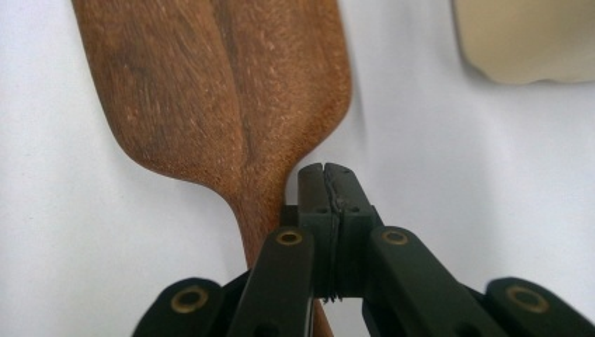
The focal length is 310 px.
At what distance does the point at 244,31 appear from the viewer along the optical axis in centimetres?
9.1

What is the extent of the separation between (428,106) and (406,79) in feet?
0.051

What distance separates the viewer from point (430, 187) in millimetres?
132

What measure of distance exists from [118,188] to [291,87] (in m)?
0.088

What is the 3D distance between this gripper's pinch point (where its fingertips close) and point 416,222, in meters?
0.048

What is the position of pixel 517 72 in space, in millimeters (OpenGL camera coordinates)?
(86, 38, -118)

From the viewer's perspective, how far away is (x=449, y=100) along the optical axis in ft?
0.444

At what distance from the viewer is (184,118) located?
0.093 meters

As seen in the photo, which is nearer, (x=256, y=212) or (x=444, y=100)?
(x=256, y=212)

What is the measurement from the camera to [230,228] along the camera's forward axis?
12.8 cm

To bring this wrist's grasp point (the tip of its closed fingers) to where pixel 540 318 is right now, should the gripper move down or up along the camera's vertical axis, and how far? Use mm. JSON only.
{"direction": "down", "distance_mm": 17}

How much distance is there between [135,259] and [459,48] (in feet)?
0.553

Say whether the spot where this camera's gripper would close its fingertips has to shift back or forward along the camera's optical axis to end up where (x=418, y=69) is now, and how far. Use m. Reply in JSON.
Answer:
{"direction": "forward", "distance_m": 0.024}

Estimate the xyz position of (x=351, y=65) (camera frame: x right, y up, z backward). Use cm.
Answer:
(2.4, 4.6, -13.6)

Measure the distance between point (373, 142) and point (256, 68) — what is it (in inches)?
2.52

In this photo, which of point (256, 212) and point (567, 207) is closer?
point (256, 212)

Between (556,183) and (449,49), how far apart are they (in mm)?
75

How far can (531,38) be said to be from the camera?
101 mm

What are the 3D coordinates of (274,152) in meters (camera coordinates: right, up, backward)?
(-0.007, 0.005, -0.096)

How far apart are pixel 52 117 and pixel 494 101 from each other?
0.195 metres

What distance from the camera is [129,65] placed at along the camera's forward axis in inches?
3.54

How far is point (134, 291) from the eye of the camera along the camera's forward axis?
125 millimetres

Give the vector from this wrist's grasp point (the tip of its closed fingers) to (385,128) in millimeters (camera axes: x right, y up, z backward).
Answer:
(30, 24, -21)

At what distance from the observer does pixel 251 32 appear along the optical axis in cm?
9.2

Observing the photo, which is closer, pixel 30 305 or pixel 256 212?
pixel 256 212
